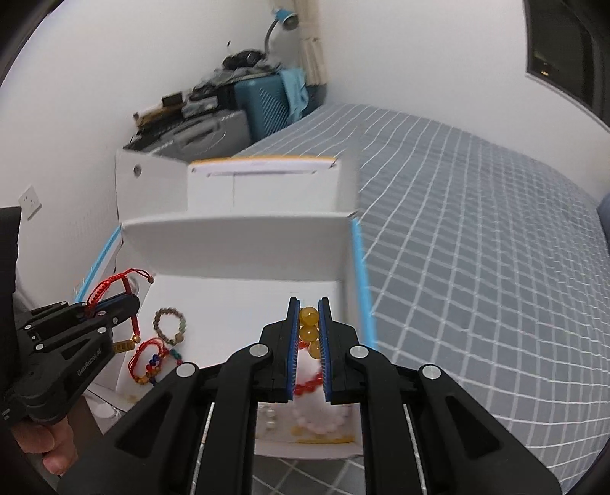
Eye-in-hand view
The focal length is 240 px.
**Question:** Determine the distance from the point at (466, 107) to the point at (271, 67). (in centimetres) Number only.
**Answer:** 85.3

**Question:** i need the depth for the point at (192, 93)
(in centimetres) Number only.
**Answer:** 70.1

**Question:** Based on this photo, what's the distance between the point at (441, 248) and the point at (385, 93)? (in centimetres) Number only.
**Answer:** 88.9

